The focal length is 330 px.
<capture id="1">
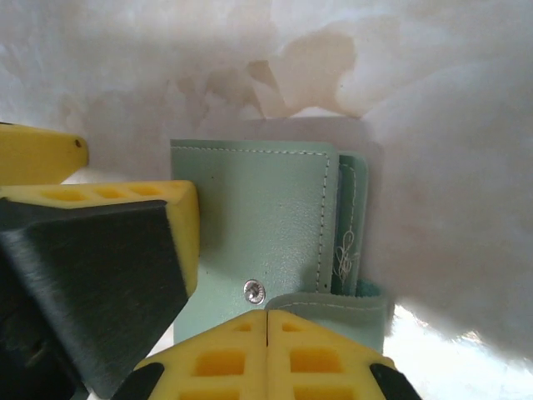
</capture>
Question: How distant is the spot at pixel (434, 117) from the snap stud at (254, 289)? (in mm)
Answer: Roughly 78 mm

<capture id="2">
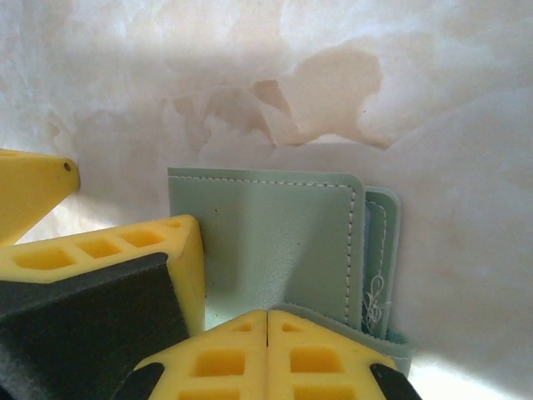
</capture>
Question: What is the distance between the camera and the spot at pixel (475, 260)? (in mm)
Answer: Roughly 83 mm

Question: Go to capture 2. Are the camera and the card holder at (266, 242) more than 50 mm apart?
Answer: Yes

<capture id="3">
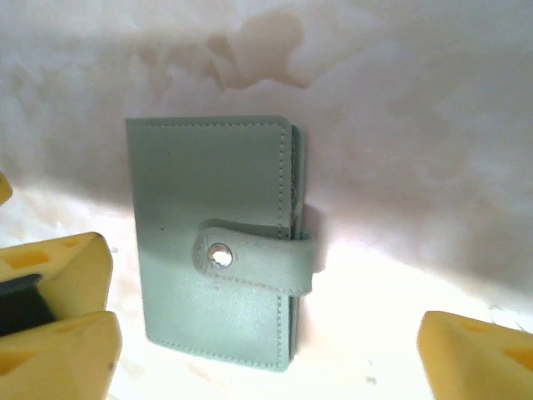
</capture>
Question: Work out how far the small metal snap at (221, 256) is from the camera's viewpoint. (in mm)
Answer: Roughly 125 mm

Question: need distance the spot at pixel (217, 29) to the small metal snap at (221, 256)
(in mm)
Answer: Roughly 89 mm

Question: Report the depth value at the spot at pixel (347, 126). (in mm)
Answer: Roughly 116 mm

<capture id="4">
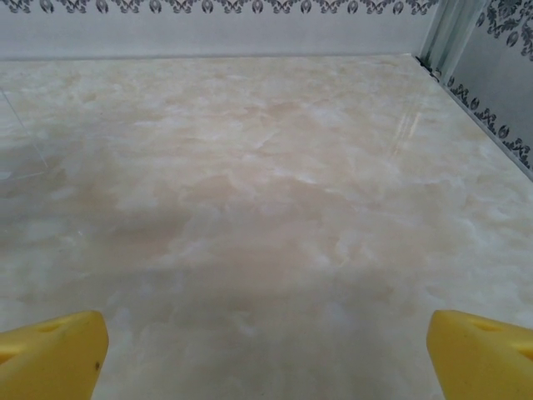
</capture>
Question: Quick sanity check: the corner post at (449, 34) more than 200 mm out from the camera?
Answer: Yes

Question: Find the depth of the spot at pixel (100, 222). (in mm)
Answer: Roughly 213 mm

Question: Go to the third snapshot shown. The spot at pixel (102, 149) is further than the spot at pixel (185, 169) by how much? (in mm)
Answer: Roughly 39 mm

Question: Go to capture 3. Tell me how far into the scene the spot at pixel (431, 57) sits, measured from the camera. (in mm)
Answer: Roughly 102 mm

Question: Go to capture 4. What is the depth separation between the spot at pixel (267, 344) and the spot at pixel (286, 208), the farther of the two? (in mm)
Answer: Roughly 63 mm

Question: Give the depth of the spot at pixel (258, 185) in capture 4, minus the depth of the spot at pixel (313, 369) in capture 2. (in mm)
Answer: 170 mm

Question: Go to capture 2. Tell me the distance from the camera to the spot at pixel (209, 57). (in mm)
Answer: Roughly 113 mm

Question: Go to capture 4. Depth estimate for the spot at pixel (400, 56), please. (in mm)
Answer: Roughly 418 mm

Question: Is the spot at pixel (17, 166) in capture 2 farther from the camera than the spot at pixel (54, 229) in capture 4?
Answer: No

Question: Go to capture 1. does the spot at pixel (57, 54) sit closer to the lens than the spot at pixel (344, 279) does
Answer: No

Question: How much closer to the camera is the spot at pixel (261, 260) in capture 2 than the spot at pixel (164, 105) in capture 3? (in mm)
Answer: 44 mm

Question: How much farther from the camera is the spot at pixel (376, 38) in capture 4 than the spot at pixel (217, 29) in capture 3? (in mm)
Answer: 310 mm

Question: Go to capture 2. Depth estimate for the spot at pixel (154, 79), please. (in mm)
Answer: Roughly 128 mm

